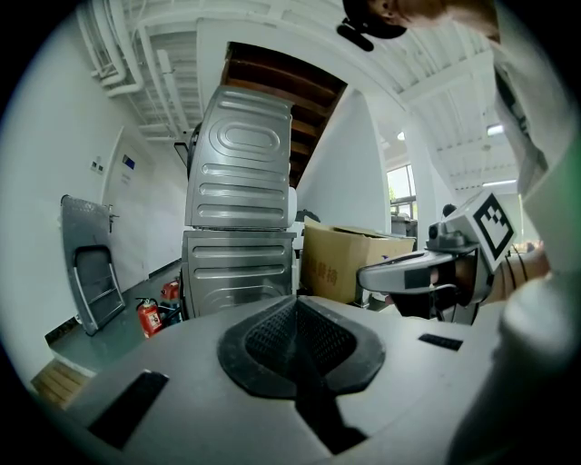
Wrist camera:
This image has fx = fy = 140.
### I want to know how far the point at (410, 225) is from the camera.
About 141.8 cm.

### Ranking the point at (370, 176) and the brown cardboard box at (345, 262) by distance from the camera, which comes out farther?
The point at (370, 176).

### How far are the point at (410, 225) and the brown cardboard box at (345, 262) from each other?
About 150.4 cm.

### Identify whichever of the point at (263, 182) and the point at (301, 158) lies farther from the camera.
The point at (301, 158).

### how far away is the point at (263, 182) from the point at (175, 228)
About 354.3 cm.

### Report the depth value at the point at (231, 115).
About 53.2 cm.

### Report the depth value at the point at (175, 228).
About 279.7 cm.

